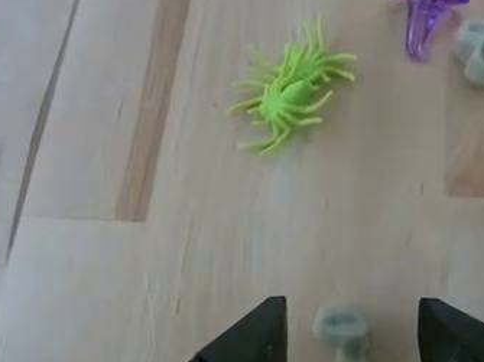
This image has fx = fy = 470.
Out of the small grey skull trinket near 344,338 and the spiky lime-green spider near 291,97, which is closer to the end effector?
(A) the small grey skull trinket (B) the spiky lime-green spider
A

